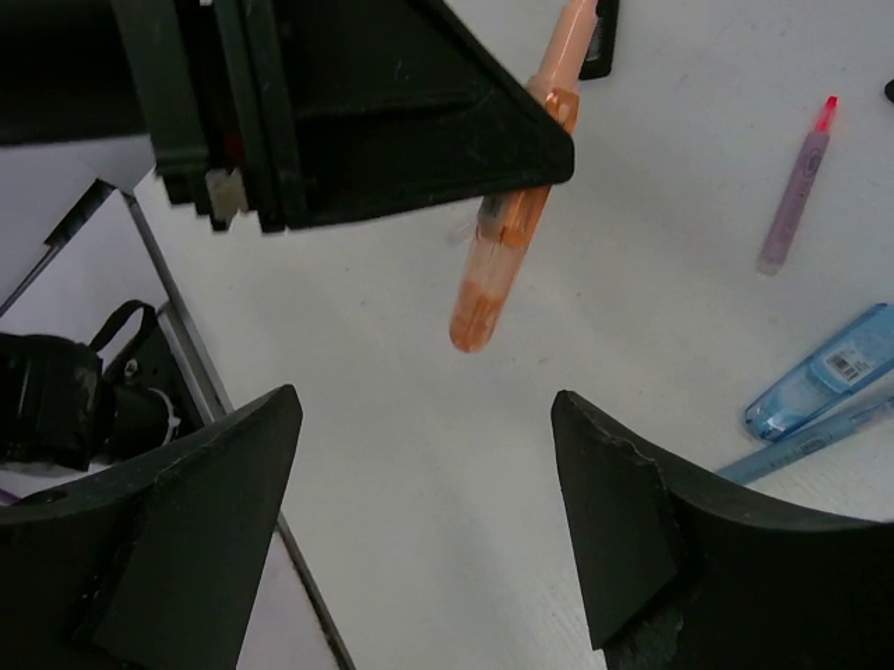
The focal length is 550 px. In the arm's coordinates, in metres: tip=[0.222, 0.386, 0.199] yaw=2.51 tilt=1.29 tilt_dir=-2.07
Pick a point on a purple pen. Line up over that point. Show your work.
Purple pen: pixel (780, 237)
Spot straight below the gripper: (575, 482)
Offset right in the picture ~ 0.120 m
Offset up in the picture ~ 0.116 m
Picture right, in the arm's axes = (cos(yaw), sin(yaw)) = (cos(2.51), sin(2.51)) = (-0.807, 0.590)
Picture up, in the arm's axes = (-sin(yaw), cos(yaw)) = (-0.590, -0.807)
Move = offset right * picture right + offset up * picture up = 0.120 * (-0.807, 0.590) + 0.116 * (-0.590, -0.807) = (-0.165, -0.023) m
Target = tip + move = (0.222, 0.386) + (-0.165, -0.023) = (0.057, 0.363) m
Length of the move = sqrt((-0.165)**2 + (-0.023)**2) = 0.167 m
Already lined up (within 0.02 m)? 0.167 >= 0.02, so no
